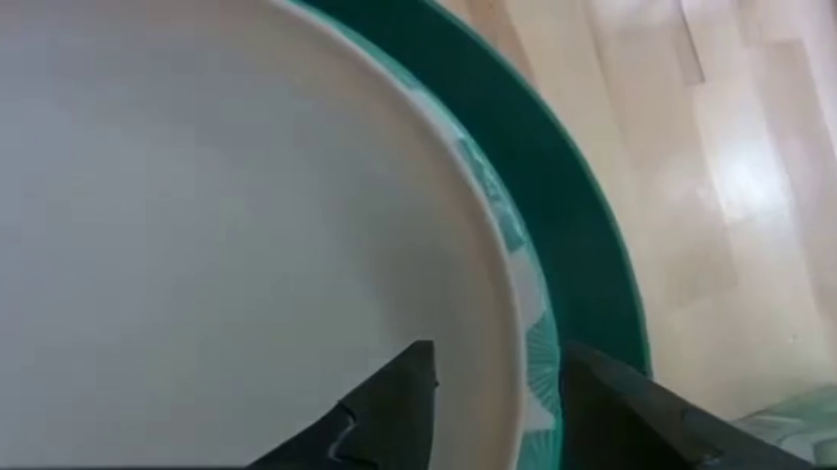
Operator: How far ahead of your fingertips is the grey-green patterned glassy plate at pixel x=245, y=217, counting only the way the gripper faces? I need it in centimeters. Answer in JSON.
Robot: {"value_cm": 3.7}
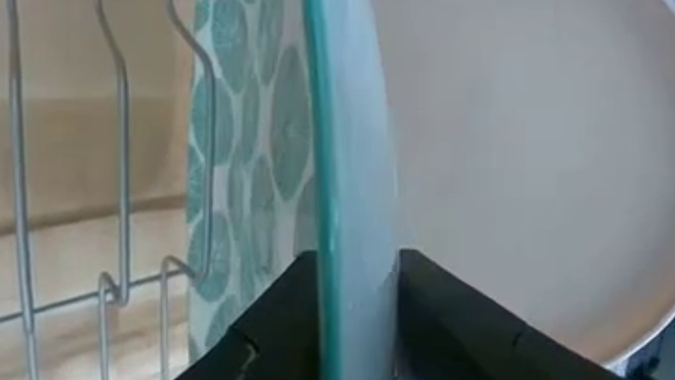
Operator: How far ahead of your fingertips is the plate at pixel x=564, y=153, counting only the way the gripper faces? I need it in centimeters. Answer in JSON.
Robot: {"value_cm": 11.1}
